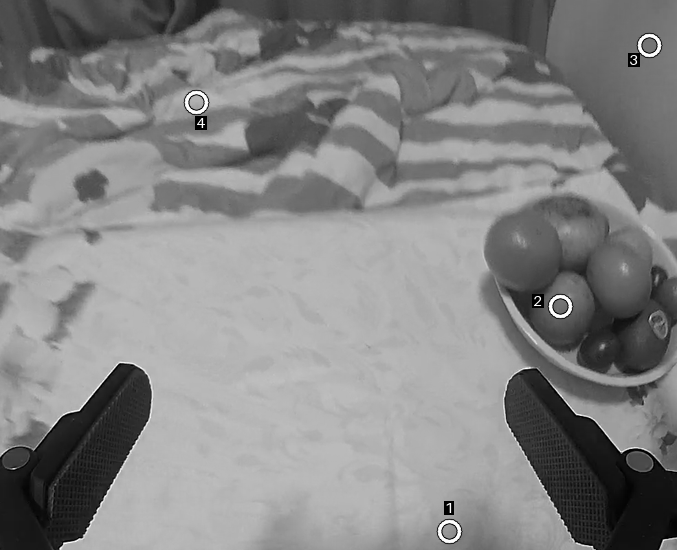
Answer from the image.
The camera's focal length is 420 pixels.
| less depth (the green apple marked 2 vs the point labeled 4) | green apple marked 2 |
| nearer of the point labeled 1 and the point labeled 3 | point labeled 1 |
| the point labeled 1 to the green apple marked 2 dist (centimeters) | 17.1 |
